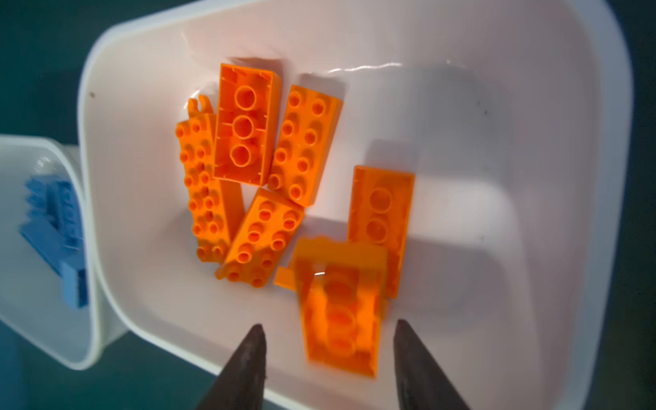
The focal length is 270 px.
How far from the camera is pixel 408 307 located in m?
0.154

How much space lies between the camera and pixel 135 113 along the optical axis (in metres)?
0.167

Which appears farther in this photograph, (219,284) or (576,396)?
(219,284)

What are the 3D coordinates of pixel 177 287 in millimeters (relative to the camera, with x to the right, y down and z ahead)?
(-103, 52, 180)

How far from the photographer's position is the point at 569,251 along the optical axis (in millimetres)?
83

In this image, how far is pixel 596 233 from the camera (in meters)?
0.075

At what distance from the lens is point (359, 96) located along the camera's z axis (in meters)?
0.153

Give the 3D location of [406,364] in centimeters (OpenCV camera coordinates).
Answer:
(2.4, 4.6, 8.5)

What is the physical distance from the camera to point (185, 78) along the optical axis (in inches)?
7.18

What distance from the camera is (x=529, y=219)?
11.6 centimetres

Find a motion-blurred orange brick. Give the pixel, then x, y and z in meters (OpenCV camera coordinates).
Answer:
(339, 316), at (0.005, 0.047, 0.124)

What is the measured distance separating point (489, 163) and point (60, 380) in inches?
23.55

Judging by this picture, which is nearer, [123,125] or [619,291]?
[619,291]

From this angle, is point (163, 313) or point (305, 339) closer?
point (305, 339)

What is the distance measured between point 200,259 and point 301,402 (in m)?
0.118

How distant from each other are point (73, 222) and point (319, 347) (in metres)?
0.282

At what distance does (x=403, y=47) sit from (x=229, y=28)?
9.3cm

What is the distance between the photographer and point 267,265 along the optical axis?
177mm
